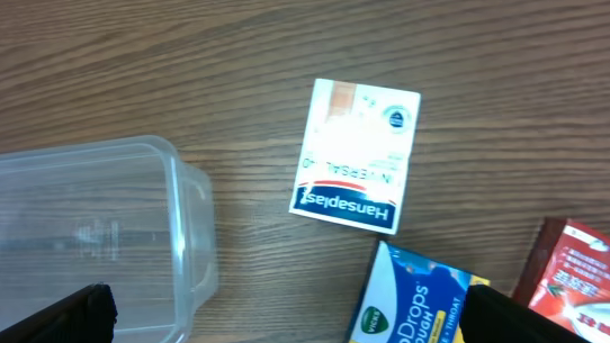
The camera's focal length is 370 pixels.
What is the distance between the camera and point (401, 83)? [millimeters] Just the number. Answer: 316
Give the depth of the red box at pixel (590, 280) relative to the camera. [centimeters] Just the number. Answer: 26.2
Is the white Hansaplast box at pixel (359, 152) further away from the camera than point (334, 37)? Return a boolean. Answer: false
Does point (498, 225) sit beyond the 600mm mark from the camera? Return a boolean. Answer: false
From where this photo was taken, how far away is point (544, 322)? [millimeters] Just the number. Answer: 73
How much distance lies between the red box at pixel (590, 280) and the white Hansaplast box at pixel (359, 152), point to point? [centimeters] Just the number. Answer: 18.0
